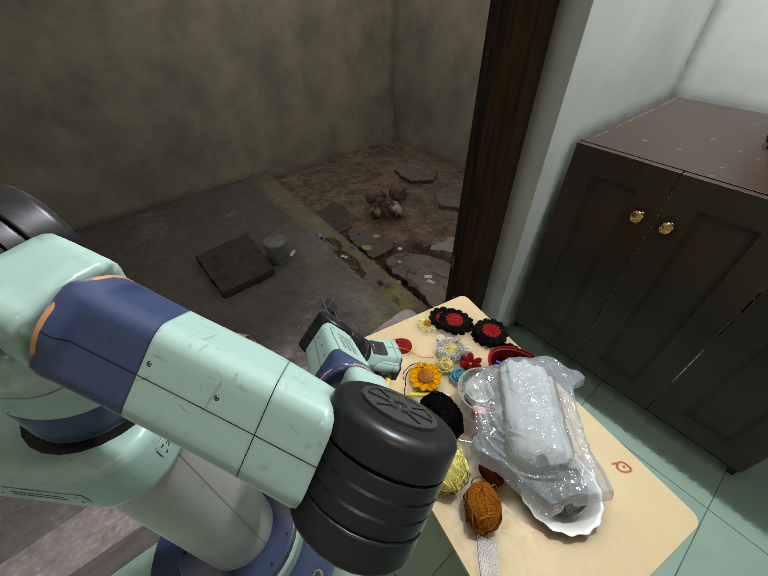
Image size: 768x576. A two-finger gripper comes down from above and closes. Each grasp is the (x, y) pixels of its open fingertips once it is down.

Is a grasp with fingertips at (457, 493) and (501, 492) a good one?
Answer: Yes

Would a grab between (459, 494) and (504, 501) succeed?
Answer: Yes

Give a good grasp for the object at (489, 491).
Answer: [[459, 504], [505, 507]]

